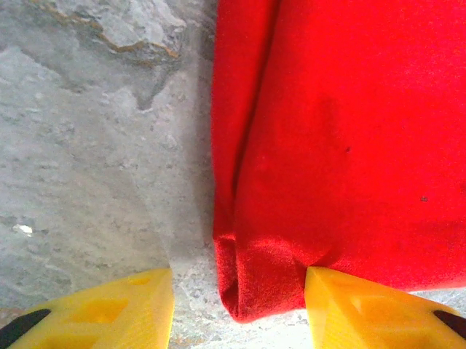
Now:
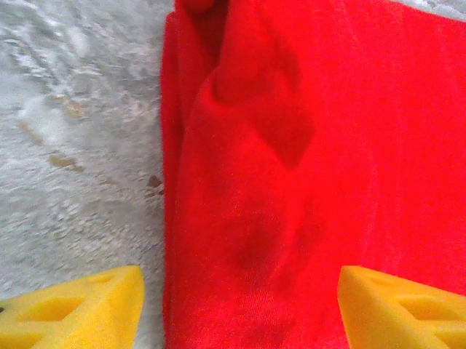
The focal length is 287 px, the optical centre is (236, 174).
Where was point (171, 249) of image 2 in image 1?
moved
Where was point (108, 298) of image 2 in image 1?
on the gripper
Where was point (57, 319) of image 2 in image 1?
on the gripper
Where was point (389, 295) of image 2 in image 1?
on the gripper
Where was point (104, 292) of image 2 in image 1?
on the gripper
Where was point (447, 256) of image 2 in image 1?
out of view
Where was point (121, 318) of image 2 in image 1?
on the gripper
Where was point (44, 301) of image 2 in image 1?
on the gripper
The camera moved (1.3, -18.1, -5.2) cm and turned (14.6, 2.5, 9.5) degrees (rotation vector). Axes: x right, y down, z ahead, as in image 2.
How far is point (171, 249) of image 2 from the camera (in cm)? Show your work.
In image 1: it moved, so can't triangulate
Depth by eye ≈ 11.5 cm
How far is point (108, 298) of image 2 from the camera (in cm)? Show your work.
In image 1: it moves with the camera, so can't triangulate
Depth by eye ≈ 7.1 cm
